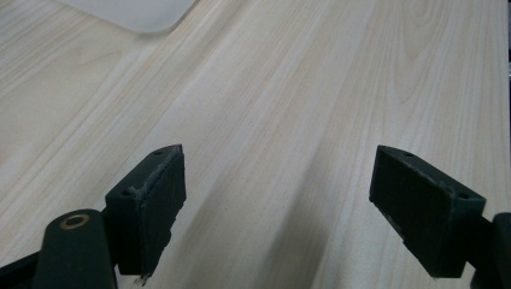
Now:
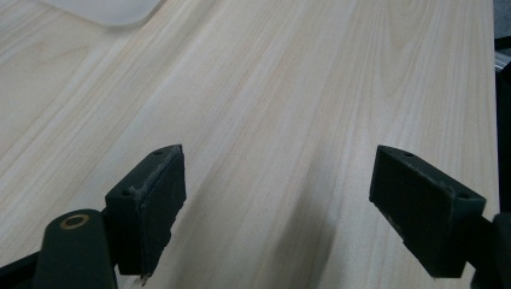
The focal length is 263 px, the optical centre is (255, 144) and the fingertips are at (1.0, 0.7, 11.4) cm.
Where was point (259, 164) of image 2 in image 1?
[277, 163]
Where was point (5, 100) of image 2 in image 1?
[48, 98]
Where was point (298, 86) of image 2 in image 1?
[314, 91]
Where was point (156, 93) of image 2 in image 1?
[181, 95]
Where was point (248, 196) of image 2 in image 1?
[266, 194]
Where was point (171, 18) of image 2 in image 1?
[196, 26]
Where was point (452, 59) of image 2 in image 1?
[465, 69]
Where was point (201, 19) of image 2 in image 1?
[224, 27]
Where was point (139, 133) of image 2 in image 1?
[166, 131]
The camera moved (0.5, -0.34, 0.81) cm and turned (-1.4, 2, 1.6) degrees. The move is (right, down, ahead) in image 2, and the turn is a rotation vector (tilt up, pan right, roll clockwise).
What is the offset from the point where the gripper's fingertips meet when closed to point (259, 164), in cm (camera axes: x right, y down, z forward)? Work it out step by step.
Match in image 1: (277, 163)
Lens distortion: small
Without the rotation = (277, 163) rotated by (1.4, -2, -1.6) degrees = (268, 156)
Disparity in x = 268 − 259 = 9 px, too small to triangulate
Depth by eye ≈ 12.8 cm
Right of the camera = (x − centre x) × depth / focal length = (259 − 255) × 12.8 / 263 = 0.2 cm
Down from the camera = (y − centre y) × depth / focal length = (164 − 144) × 12.8 / 263 = 1.0 cm
From the fingertips = (right, down, depth) − fingertips = (0.2, 1.0, 12.8) − (1.0, 0.7, 11.4) = (-0.8, 0.3, 1.4) cm
Between the fingers? maybe
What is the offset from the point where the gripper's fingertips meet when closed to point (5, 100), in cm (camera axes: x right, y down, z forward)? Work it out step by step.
Match in image 1: (48, 98)
Lens distortion: small
Without the rotation = (48, 98) rotated by (1.4, -2, -1.6) degrees = (30, 96)
Disparity in x = 30 − 5 = 25 px
Pixels from centre = 30 − 255 = -225 px
Depth = (focal length × move right − pixels from centre × move ahead) / disparity = (263 × 0.5 − (-225) × 0.81) / 25 = (131.5 − (-182.25)) / 25 = 313.75 / 25 = 12.6 cm
Right of the camera = (x − centre x) × depth / focal length = (5 − 255) × 12.6 / 263 = -12.0 cm
Down from the camera = (y − centre y) × depth / focal length = (100 − 144) × 12.6 / 263 = -2.1 cm
From the fingertips = (right, down, depth) − fingertips = (-12.0, -2.1, 12.6) − (1.0, 0.7, 11.4) = (-13.0, -2.8, 1.2) cm
Between the fingers? no
